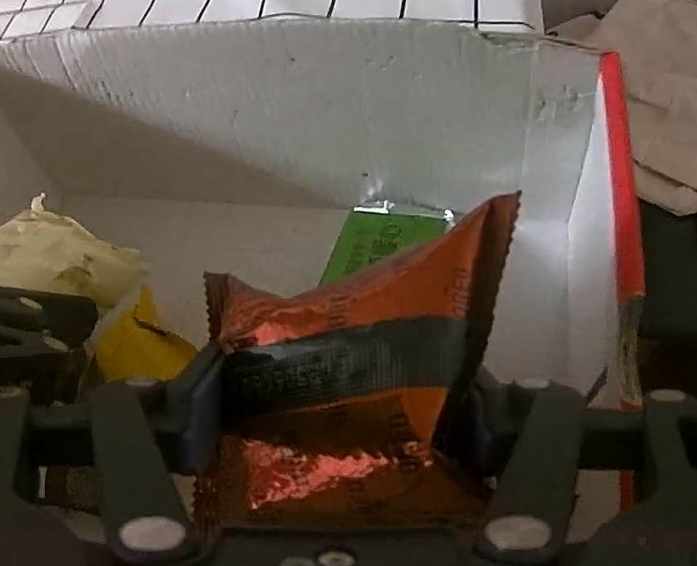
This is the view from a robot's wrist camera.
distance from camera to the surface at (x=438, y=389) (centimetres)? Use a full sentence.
Looking through the camera, the surface at (x=438, y=389) is about 10 centimetres away.
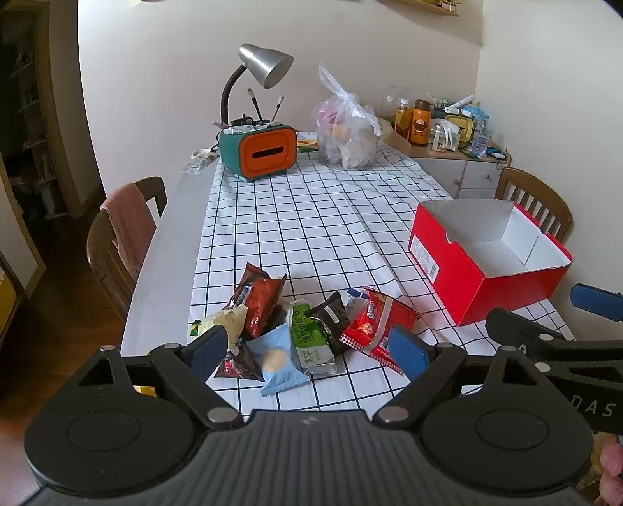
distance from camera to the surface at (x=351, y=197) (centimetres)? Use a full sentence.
Looking through the camera, the surface at (x=351, y=197) is about 74 centimetres away.
